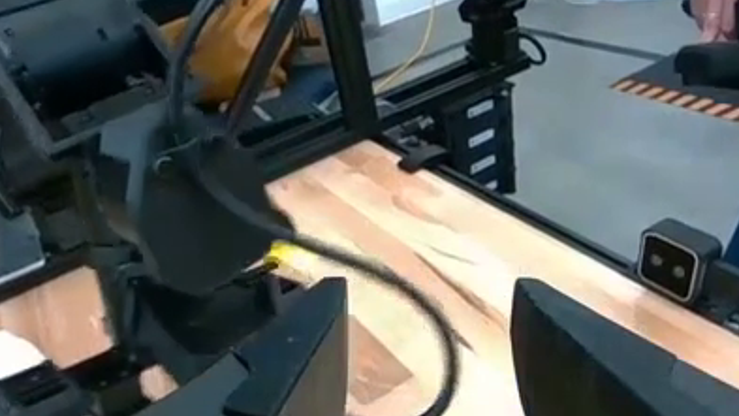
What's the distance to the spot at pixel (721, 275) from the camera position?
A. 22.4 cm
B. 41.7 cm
B
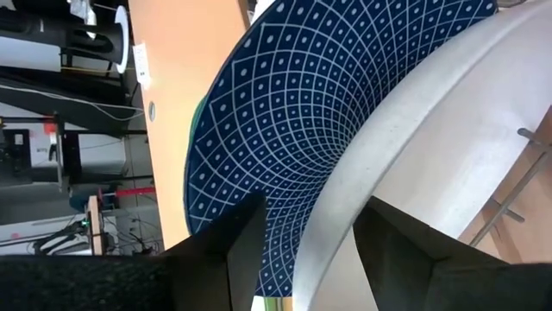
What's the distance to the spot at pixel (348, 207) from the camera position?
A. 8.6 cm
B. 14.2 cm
A
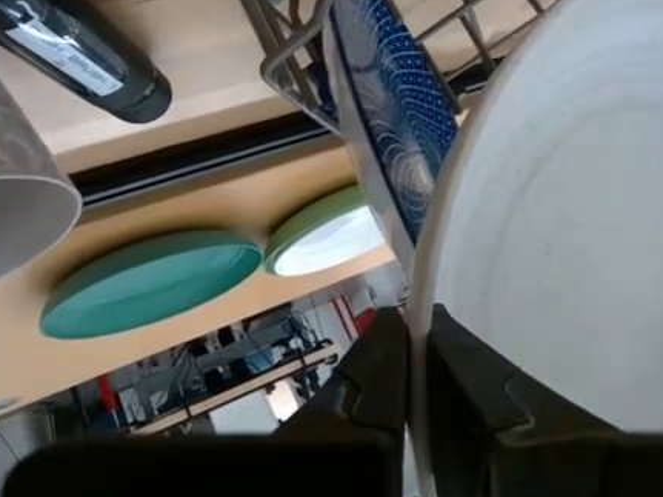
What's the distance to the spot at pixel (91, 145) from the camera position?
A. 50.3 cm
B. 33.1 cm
B
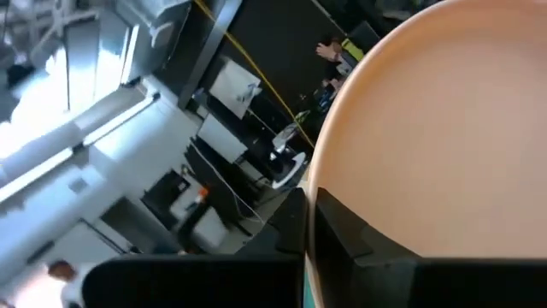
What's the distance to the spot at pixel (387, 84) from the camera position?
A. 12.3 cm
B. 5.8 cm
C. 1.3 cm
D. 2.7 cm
A
